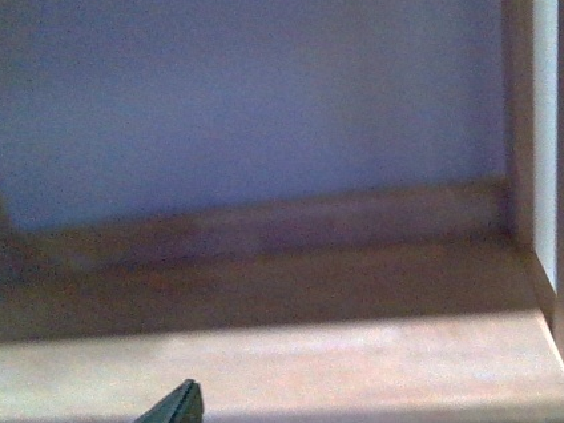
Query: Please report the distance between the lens and the shelf board near [261, 371]. Answer in m. Round it.
Result: 0.40 m
Query: For the next grasp on the shelf board near [261, 371], shift left or shift right?
Result: left
